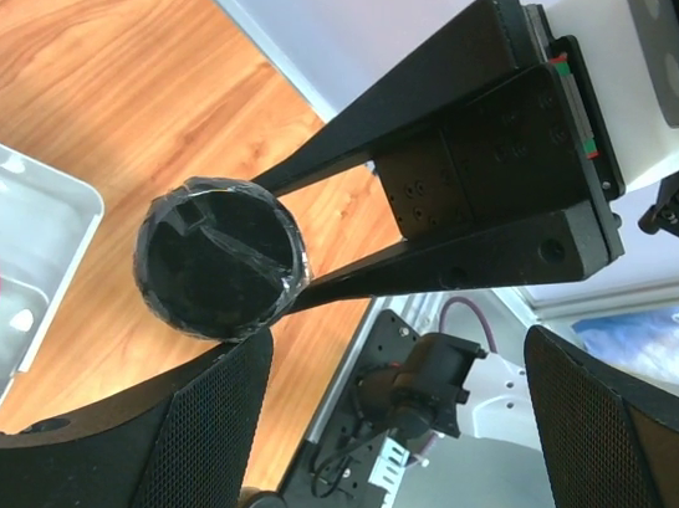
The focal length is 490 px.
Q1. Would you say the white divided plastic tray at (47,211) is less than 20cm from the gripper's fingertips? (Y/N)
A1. N

